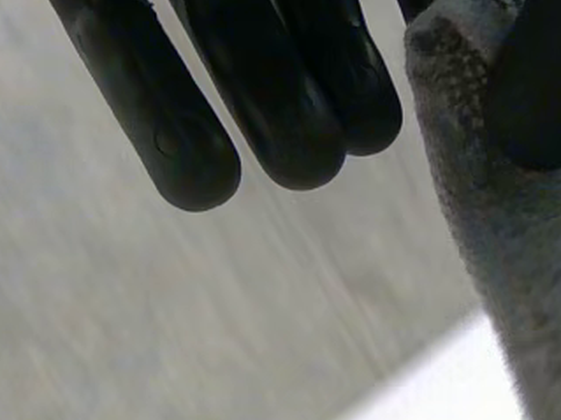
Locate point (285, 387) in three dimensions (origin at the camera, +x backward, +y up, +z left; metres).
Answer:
(-0.707, -0.179, -0.007)

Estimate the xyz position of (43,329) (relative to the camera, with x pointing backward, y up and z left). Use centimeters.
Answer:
(-65.3, -10.7, 20.9)

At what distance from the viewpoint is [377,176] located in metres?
0.74

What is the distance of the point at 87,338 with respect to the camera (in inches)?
26.06

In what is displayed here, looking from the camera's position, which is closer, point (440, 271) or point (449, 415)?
point (449, 415)

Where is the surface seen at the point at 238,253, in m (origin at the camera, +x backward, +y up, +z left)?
(-0.700, -0.044, 0.040)

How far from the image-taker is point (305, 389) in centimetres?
71.2

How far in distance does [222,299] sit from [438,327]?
0.793ft

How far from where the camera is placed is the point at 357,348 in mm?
727

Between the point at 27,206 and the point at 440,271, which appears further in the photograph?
the point at 440,271

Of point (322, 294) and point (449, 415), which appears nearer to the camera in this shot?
point (449, 415)

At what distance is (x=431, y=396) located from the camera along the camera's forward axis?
649 millimetres

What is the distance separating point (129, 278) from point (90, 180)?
0.323 feet

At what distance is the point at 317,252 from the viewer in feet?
2.37

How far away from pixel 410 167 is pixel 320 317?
0.623ft

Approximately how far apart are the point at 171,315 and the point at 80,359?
0.289ft

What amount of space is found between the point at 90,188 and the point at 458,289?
40.0 centimetres

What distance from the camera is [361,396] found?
28.61 inches

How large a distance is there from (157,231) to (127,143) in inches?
3.46

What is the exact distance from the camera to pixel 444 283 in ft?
2.48

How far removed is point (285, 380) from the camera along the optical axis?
70.7 centimetres
